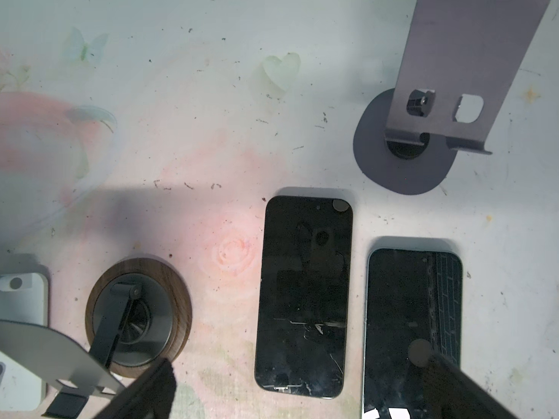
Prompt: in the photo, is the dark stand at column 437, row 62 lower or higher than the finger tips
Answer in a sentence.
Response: The dark stand at column 437, row 62 is higher in the photo.

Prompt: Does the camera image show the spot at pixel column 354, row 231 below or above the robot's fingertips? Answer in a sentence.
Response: The spot at pixel column 354, row 231 appears above the robot's fingertips in the camera image.

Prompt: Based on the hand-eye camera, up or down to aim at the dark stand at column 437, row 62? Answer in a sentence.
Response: Pointing the TCP at the dark stand at column 437, row 62 means moving it in the image up.

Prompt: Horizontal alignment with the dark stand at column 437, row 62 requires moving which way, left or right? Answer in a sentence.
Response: From the hand's current position, the dark stand at column 437, row 62 is to the right.

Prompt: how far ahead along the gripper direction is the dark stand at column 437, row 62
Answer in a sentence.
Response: In the pointing direction, the distance still to close between the jaws and the dark stand at column 437, row 62 is 3.9 in.

